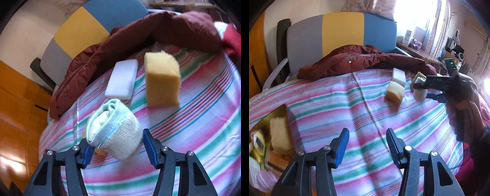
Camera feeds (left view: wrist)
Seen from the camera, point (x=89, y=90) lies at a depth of 282 millimetres.
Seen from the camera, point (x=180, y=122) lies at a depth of 119 millimetres.
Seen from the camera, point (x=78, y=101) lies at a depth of 293 millimetres.
